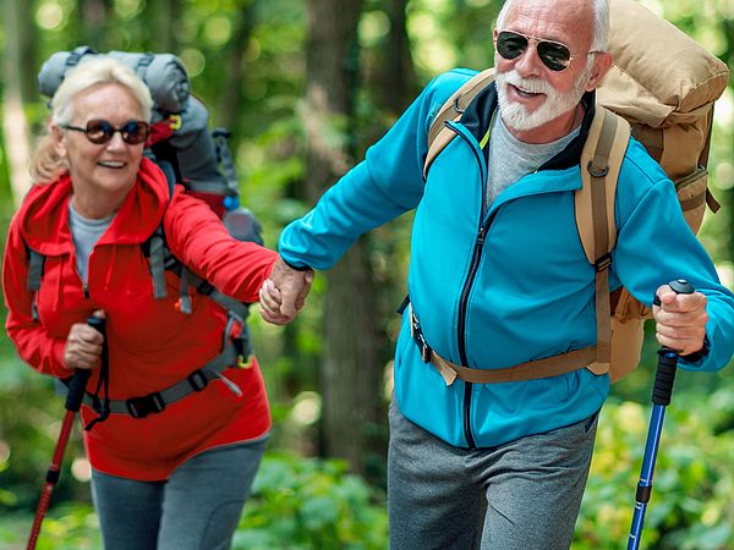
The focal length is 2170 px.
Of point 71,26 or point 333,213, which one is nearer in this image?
point 333,213

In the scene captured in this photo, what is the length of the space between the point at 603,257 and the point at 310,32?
11404 millimetres

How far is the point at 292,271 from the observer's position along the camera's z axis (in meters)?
7.10

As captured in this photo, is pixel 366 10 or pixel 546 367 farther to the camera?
pixel 366 10

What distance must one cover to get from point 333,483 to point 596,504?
163 cm

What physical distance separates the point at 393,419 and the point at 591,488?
6602 millimetres

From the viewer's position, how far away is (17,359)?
2169cm

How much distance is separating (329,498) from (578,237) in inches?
265

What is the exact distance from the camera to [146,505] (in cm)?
845

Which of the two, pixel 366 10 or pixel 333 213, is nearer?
pixel 333 213

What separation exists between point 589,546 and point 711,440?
2627 mm

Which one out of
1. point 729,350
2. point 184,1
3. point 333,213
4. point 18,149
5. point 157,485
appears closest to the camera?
point 729,350

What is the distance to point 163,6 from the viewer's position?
26.9 m

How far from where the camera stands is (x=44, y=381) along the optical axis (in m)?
22.4

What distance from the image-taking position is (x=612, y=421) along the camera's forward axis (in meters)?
14.8

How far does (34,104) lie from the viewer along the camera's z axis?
1997 cm

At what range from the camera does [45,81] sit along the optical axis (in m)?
8.58

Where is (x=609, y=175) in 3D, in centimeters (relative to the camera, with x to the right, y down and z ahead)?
(66, -27, 591)

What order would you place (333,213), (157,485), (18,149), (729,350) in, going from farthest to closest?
(18,149), (157,485), (333,213), (729,350)

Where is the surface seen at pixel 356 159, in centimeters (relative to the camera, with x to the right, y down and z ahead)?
(-8, -94, 1763)

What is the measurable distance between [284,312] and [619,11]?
4.79 feet

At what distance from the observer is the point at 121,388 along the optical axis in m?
8.10

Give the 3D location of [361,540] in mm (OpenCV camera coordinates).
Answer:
(-33, 1596, 13016)
